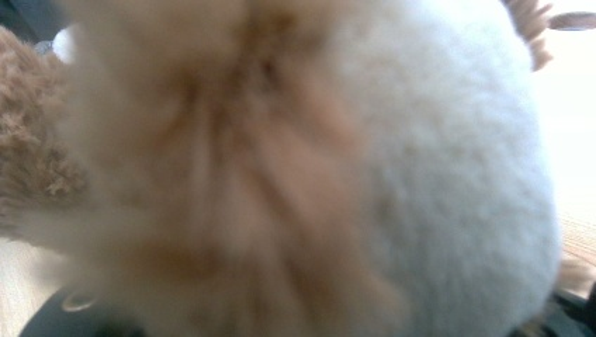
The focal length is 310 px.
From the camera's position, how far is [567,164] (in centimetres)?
17.7

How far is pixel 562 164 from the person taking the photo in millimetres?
178

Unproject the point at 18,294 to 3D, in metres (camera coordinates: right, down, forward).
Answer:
(-0.179, 0.081, 0.196)

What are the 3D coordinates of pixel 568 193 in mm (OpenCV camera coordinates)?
(145, 13, 163)

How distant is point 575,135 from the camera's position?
0.631 feet

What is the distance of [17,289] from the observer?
0.199 meters

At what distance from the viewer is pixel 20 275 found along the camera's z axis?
0.684 ft

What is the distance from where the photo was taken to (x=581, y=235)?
14.5 centimetres

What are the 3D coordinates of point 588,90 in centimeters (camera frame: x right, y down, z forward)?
(21.3, -5.7, 22.2)

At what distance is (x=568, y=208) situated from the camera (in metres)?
0.156

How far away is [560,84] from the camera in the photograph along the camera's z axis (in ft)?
0.769

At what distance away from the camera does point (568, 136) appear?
19.3cm
